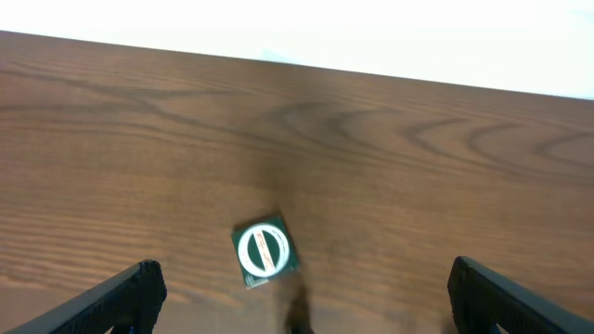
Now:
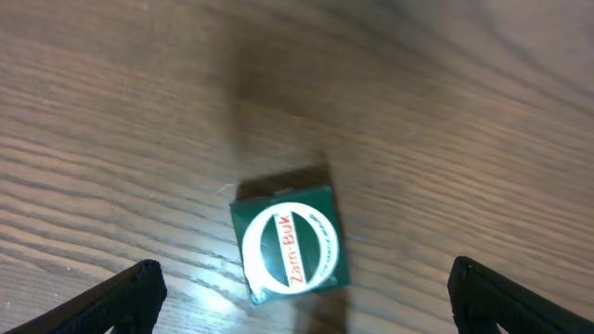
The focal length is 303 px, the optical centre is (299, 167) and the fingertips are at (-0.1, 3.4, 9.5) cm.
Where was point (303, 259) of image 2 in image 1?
[271, 254]
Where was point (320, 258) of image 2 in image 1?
[280, 253]
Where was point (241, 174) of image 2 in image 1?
[234, 222]
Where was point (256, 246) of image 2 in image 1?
[245, 250]
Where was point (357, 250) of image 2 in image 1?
[304, 255]
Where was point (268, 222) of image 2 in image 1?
[250, 237]
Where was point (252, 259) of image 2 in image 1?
[244, 258]
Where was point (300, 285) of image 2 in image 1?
[271, 269]
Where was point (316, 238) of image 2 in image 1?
[277, 242]
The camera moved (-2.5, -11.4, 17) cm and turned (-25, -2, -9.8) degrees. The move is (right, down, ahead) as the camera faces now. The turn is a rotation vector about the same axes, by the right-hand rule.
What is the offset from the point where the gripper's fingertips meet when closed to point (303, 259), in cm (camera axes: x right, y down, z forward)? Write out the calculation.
Match in image 1: (271, 254)
Lens distortion: small
Without the rotation = (271, 254) rotated by (25, 2, 9.8) degrees = (280, 115)
Shift in y = 115 − 259 = -144 px
Pixels from centre = 115 − 167 = -52 px
Depth = (focal length × move down − pixels from centre × move ahead) ÷ shift = (303 × (-11.4) − (-52) × 17) ÷ (-144) = (-3454.2 − (-884)) ÷ (-144) = -2570.2 ÷ (-144) = 17.8 cm
Right of the camera = (x − centre x) × depth ÷ focal length = (303 − 299) × 17.8 ÷ 303 = 0.2 cm
Down from the camera = (y − centre y) × depth ÷ focal length = (259 − 167) × 17.8 ÷ 303 = 5.4 cm
From the fingertips = (right, down, depth) − fingertips = (0.2, 5.4, 17.8) − (-0.1, 3.4, 9.5) = (0.3, 2.0, 8.3) cm
If I closed now, would that point be between the fingertips? no
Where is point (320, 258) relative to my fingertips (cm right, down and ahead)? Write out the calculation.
Match in image 1: (280, 253)
Lens distortion: small
Without the rotation = (280, 253) rotated by (25, 2, 9.8) degrees = (288, 115)
Shift in y = 115 − 258 = -143 px
Pixels from centre = 115 − 167 = -52 px
Depth = (focal length × move down − pixels from centre × move ahead) ÷ shift = (303 × (-11.4) − (-52) × 17) ÷ (-143) = (-3454.2 − (-884)) ÷ (-143) = -2570.2 ÷ (-143) = 18.0 cm
Right of the camera = (x − centre x) × depth ÷ focal length = (320 − 299) × 18.0 ÷ 303 = 1.2 cm
Down from the camera = (y − centre y) × depth ÷ focal length = (258 − 167) × 18.0 ÷ 303 = 5.4 cm
From the fingertips = (right, down, depth) − fingertips = (1.2, 5.4, 18.0) − (-0.1, 3.4, 9.5) = (1.3, 2.0, 8.5) cm
If I closed now, would that point be between the fingertips? no
